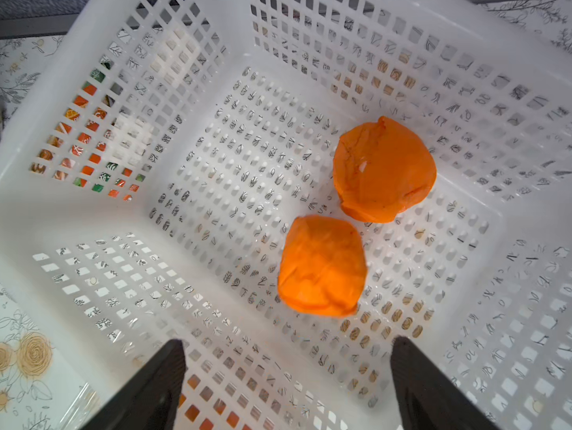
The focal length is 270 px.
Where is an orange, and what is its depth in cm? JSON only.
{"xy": [384, 166], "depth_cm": 18.0}
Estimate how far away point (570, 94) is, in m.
0.13
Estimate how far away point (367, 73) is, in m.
0.20
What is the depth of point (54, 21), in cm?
31.1
